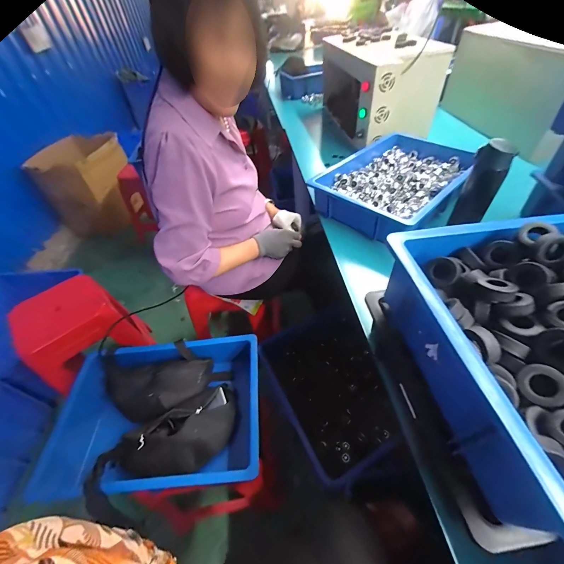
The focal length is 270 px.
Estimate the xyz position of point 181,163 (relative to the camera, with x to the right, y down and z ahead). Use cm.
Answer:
(-20.1, -23.7, 53.3)

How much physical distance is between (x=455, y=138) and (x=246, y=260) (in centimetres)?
96.7

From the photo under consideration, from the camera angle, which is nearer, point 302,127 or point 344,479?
point 344,479

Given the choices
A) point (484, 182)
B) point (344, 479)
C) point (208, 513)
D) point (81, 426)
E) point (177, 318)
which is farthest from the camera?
point (177, 318)

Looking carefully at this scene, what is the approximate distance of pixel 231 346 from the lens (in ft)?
2.36

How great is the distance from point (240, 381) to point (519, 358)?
57.7 cm

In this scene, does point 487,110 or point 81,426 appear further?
point 487,110

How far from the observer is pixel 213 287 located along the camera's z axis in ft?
2.43

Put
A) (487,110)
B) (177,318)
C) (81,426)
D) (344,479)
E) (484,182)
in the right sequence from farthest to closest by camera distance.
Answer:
(177,318)
(487,110)
(344,479)
(81,426)
(484,182)

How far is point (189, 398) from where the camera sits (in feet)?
2.12

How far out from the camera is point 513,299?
0.29 m

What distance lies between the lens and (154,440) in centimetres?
58.0

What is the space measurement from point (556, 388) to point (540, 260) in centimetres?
14.5

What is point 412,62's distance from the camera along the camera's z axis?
2.630 feet

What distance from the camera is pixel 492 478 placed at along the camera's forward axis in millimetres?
239

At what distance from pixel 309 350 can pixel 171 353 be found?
0.56 m

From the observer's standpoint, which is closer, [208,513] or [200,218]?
[200,218]

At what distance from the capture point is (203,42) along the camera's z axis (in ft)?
1.61

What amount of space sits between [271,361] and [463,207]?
0.80 m

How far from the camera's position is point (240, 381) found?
0.69 metres

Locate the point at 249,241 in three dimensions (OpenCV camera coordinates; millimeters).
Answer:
(-90, -111, 736)

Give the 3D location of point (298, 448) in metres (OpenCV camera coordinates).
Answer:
(0.046, 0.465, 0.744)

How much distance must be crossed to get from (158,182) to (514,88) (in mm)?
1172
